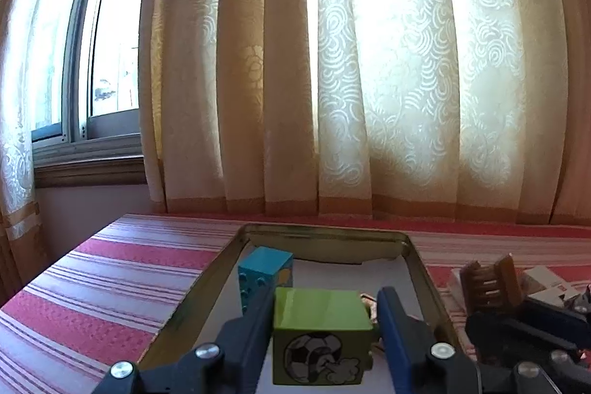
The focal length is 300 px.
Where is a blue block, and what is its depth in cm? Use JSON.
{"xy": [267, 265], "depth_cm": 22.1}
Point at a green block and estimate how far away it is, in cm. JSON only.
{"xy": [323, 331], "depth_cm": 9.8}
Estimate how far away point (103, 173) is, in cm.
52.4
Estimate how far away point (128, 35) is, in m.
0.536
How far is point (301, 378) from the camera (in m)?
0.102
